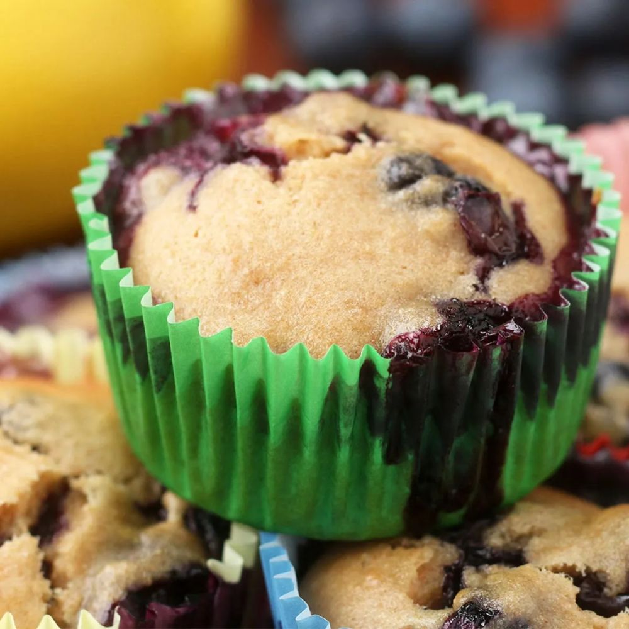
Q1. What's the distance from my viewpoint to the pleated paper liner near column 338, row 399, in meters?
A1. Depth: 0.154 meters.

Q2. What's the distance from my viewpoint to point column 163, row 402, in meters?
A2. Depth: 0.166 meters.

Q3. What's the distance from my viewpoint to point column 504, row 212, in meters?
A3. Depth: 0.169 meters.

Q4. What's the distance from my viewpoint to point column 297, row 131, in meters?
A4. Depth: 0.175 meters.

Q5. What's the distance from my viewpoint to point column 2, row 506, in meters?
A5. Depth: 0.166 meters.

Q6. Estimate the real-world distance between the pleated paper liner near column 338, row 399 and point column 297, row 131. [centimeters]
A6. Estimated: 4.2 centimeters.

